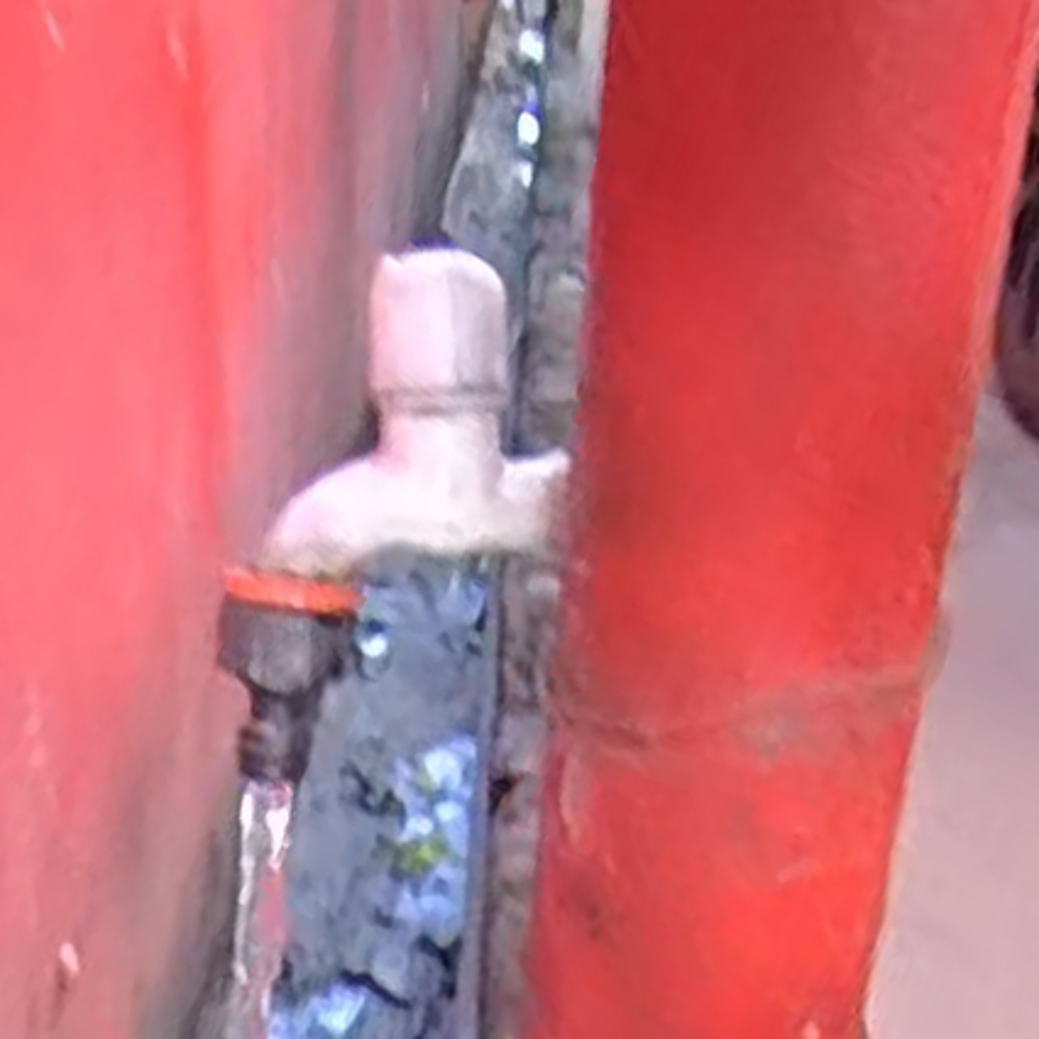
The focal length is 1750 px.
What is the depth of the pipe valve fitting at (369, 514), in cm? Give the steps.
Opposite edges: (499, 276), (255, 783)
True size ≈ 12.1 cm
Apparent size = √((499 - 255)² + (783 - 276)²) = 563 px
Depth = focal length × true size / apparent size = 1750 × 12.1 / 563 = 37.6 cm
